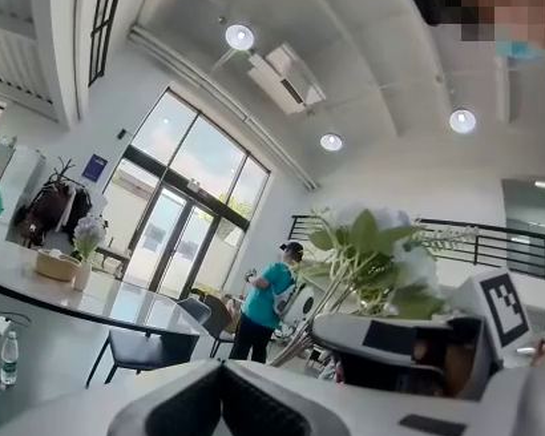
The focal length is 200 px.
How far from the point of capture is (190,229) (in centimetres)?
431.3

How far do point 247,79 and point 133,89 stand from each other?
2.576 m

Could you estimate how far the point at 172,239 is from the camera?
3.978m

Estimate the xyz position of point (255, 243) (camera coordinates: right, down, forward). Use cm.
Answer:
(-42.7, 67.9, 531.8)

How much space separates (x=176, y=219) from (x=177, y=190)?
2.143ft

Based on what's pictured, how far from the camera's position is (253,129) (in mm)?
5133

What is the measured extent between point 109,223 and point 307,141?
5.681 meters

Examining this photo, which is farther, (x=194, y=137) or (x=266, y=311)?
(x=194, y=137)

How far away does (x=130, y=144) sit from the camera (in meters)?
3.408

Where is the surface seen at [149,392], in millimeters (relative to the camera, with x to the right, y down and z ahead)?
(-42, 63, 46)

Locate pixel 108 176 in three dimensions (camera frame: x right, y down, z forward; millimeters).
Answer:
(-2869, -916, 2903)

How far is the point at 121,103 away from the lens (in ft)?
10.082

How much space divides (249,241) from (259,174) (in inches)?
77.15

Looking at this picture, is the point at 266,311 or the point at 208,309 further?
the point at 266,311

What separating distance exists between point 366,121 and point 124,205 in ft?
19.656

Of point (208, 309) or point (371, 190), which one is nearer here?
point (208, 309)

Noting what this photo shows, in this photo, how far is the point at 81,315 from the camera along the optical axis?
17.02 inches

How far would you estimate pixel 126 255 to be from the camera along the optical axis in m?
2.934

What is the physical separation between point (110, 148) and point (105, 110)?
30.50 inches

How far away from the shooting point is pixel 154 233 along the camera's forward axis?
3716mm

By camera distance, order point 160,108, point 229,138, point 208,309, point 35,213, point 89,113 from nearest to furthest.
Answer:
point 208,309 < point 35,213 < point 89,113 < point 160,108 < point 229,138

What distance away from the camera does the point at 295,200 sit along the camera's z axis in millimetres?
6455

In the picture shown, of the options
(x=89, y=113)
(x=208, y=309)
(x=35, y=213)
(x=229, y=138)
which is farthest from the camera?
(x=229, y=138)
